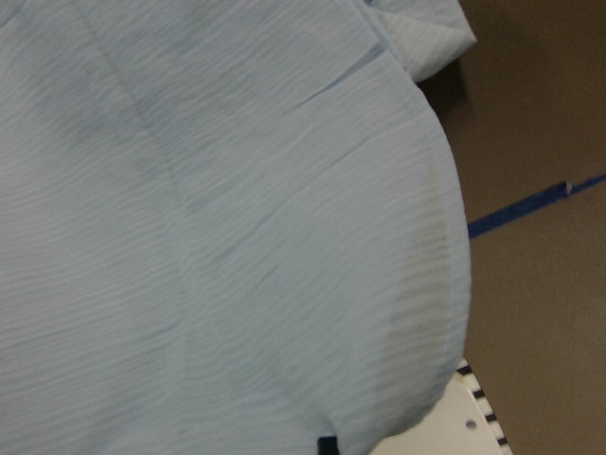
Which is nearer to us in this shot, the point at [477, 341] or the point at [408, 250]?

the point at [408, 250]

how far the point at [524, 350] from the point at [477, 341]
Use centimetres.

about 3.0 centimeters

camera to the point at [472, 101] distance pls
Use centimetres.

about 26.8 centimeters

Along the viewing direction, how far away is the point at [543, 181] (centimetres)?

about 26.9 centimeters

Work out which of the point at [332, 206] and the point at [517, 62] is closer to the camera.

the point at [332, 206]

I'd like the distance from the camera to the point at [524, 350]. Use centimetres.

about 28.8 centimeters

